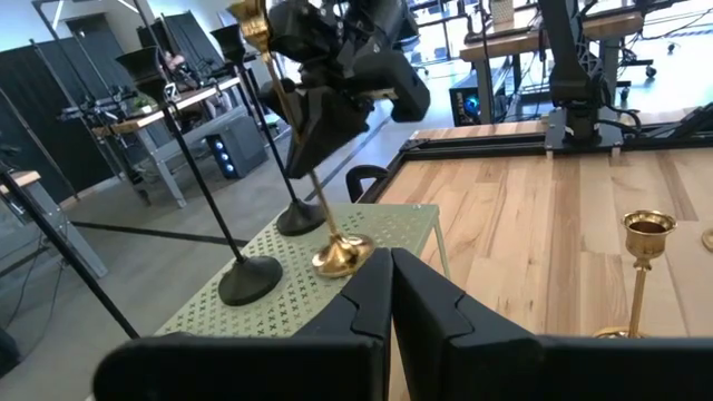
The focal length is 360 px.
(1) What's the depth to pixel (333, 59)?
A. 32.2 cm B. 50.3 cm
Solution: A
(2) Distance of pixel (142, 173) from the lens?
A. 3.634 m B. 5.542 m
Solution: A
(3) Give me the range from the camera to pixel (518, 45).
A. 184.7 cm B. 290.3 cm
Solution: A
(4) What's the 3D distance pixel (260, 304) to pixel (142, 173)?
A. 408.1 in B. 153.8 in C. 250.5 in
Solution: B
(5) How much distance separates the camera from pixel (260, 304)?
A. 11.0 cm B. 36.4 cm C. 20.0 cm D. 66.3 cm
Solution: B
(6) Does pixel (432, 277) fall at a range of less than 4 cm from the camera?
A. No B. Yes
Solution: A
